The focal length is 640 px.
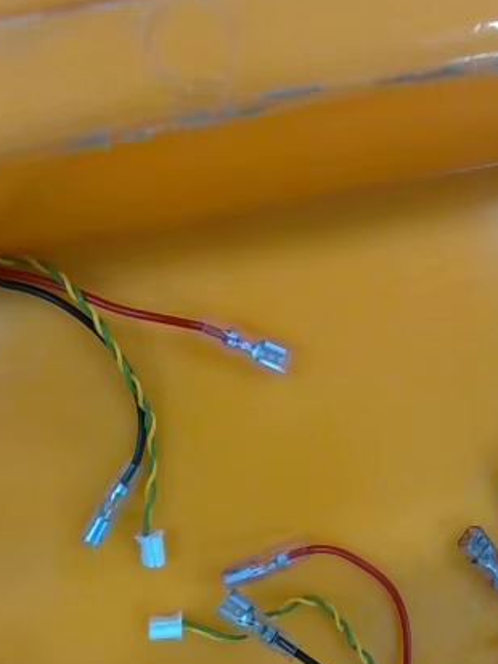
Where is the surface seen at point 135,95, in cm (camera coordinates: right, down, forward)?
(-1.4, -3.0, 8.4)

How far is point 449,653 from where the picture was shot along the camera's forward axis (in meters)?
0.15

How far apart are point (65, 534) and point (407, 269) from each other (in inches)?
4.07

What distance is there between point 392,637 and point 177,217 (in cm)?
11.6

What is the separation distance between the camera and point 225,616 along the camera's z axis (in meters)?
0.15

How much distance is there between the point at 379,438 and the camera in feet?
0.50

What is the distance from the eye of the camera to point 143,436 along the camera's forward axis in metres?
0.15

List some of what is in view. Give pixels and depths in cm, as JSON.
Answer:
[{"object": "bin wall", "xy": [285, 97], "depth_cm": 8.6}]

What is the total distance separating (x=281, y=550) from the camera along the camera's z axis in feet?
0.50

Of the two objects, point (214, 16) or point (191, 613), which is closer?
point (214, 16)

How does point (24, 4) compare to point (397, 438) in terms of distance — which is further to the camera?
point (397, 438)

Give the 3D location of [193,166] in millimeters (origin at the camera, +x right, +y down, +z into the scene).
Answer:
(-9, -26, 106)

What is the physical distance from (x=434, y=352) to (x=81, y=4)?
0.342 feet

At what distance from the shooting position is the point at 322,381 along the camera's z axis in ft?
0.49

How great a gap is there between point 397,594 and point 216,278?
0.296 feet

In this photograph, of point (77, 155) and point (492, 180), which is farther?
point (492, 180)

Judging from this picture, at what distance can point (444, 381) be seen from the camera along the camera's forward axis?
0.15 meters

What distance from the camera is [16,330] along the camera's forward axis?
0.15 m
